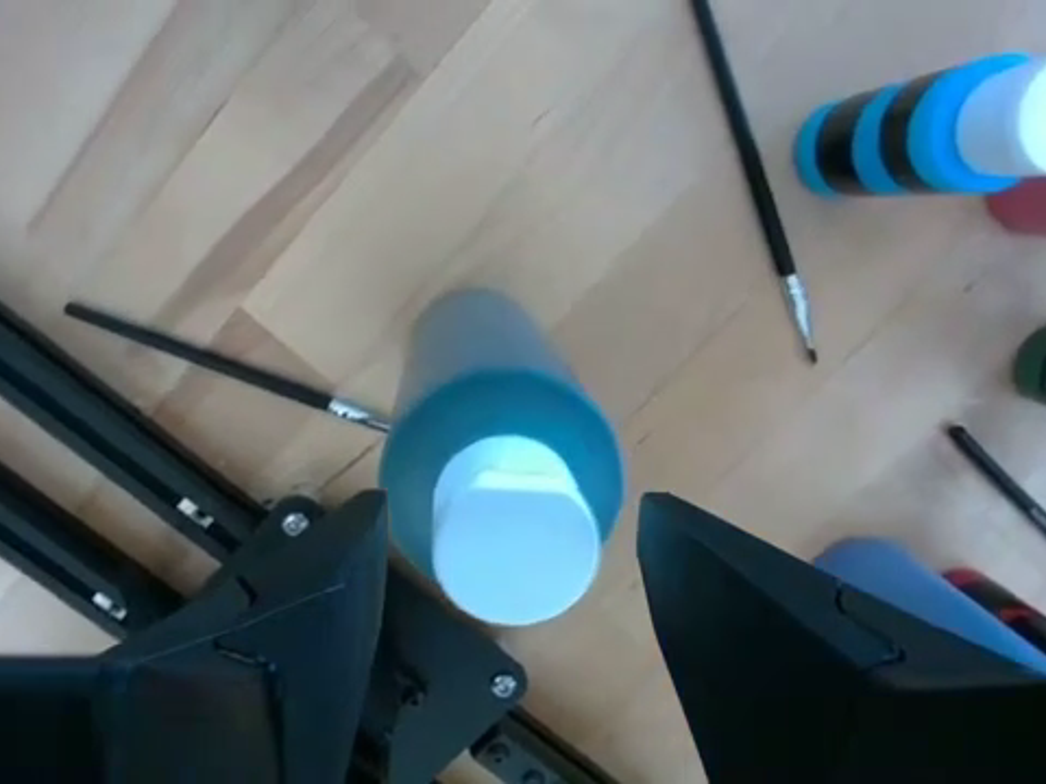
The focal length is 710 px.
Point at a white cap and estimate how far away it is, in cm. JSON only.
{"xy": [515, 534], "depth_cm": 11.2}
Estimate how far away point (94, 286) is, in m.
0.262
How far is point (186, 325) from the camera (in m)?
0.266
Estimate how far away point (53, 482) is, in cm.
28.0
